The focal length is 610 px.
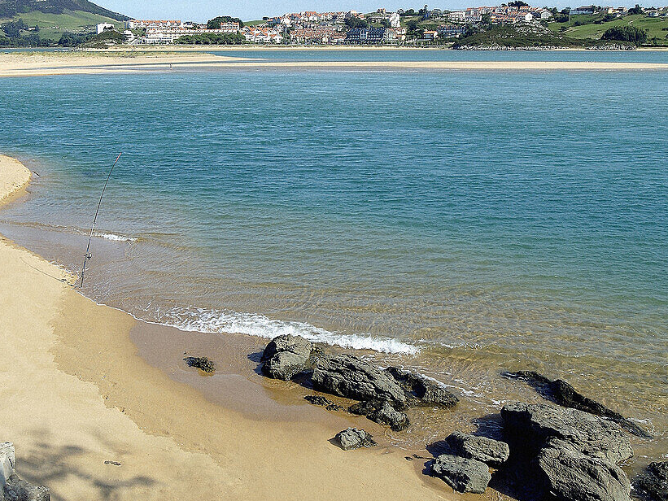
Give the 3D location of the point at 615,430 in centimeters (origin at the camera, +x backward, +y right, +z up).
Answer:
(-925, 406, -260)

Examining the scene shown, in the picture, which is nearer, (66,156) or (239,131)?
(66,156)

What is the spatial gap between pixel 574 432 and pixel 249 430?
463 cm

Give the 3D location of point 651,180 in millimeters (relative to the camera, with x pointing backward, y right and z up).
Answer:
(-26323, 13101, 2898)

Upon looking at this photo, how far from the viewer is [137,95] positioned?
60.8 m

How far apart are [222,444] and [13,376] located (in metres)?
3.86

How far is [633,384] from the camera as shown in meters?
11.0

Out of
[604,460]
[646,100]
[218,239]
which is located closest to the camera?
[604,460]

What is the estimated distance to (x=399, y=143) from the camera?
34.6 meters

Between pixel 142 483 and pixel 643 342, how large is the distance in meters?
9.86

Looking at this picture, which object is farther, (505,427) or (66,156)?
(66,156)

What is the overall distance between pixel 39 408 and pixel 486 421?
6.85 m

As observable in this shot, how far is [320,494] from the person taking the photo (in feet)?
26.1

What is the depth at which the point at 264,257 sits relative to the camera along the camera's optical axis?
1629cm

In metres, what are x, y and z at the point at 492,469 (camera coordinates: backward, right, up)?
(-8.67, 2.17, -3.01)

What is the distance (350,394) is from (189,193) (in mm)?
14916

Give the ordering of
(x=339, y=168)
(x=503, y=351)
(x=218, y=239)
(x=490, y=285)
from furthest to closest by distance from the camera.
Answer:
(x=339, y=168) > (x=218, y=239) > (x=490, y=285) > (x=503, y=351)

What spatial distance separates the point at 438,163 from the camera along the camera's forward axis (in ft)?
96.3

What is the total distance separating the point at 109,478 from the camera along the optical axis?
7661 millimetres

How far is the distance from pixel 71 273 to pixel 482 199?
14.6 m

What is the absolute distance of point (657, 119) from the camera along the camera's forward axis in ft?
148

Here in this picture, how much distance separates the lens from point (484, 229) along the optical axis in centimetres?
1933

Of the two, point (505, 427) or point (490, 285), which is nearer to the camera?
point (505, 427)
